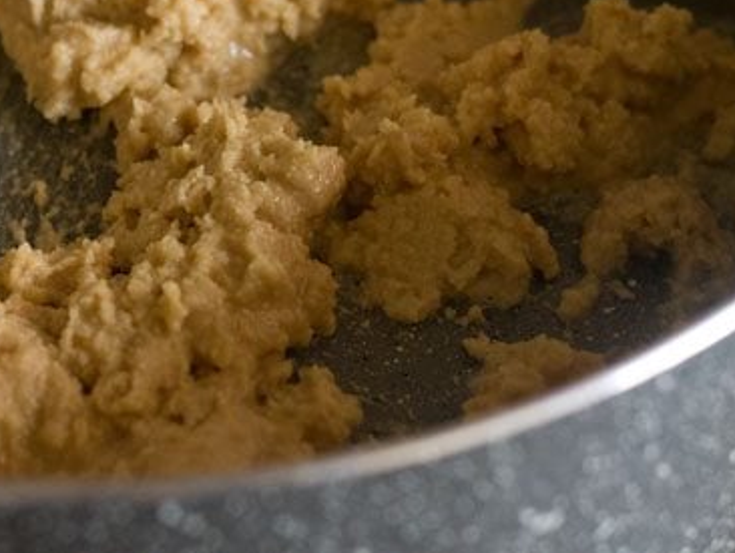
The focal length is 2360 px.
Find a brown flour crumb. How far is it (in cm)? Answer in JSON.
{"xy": [651, 232], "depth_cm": 41.2}
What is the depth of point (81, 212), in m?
0.42
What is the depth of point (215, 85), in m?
0.44
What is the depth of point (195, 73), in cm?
43.4
